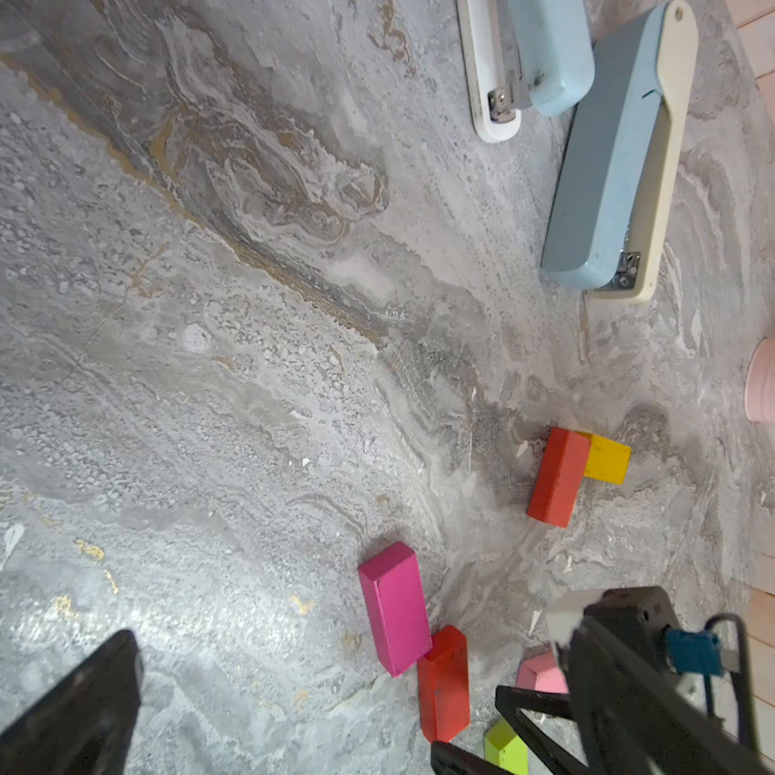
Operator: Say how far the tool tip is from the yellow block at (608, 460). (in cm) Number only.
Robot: 28.0
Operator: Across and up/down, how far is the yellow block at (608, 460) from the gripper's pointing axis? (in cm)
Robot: right 18.0 / down 9.0
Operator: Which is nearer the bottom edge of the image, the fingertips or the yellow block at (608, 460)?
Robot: the fingertips
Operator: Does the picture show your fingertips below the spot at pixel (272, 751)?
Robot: no
